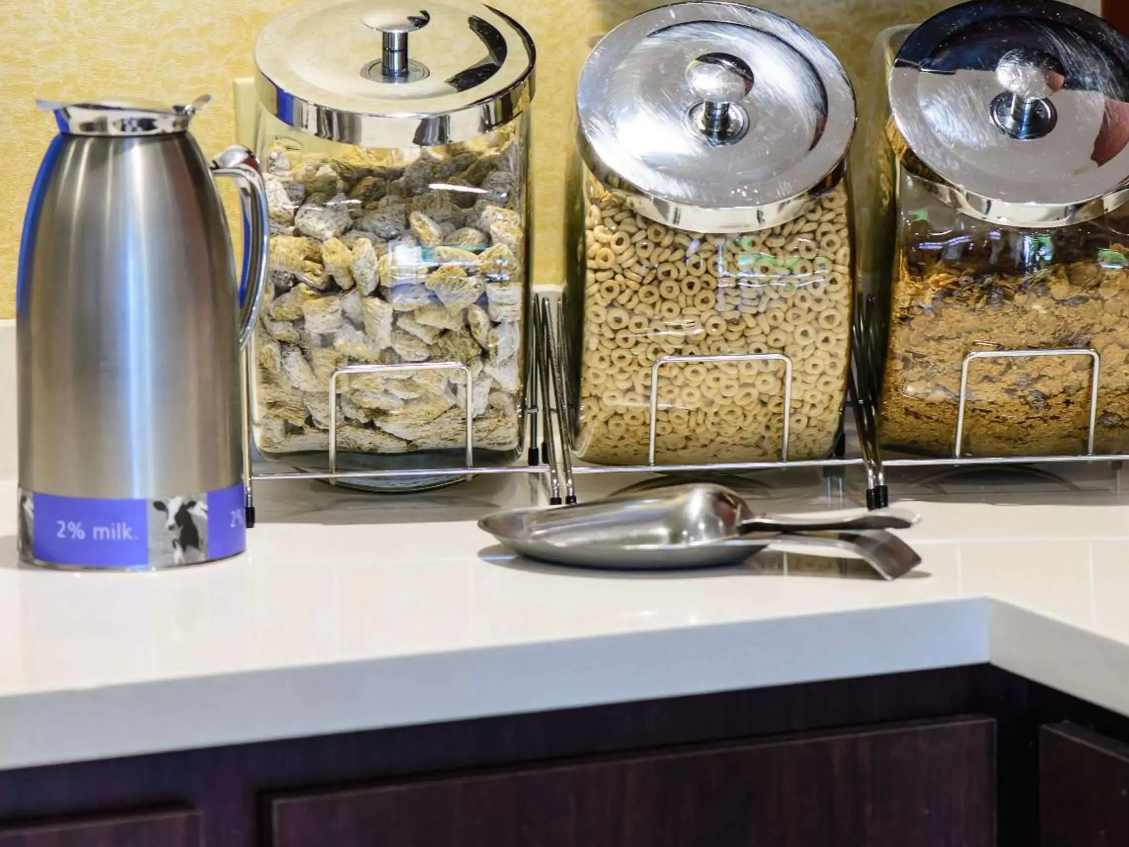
- How far from the stainless steel carafe near (132,343) is the metal scoop near (692,530)?
- approx. 1.1 ft
- Are the camera and the glass cereal dispenser near (395,233) separated by more than 8 ft? True or false?
- false
- What's the as-the-crow-flies distance from the wire metal rack near (562,422) to the chrome lid on cereal jar near (393,67)?
- approx. 0.8 ft
- Checking: how far is the surface at (794,444) from the glass cereal dispenser near (395,233)?
- approx. 1.0 ft
- What depth does the camera see the surface at (467,190) at?
- approx. 5.4 ft
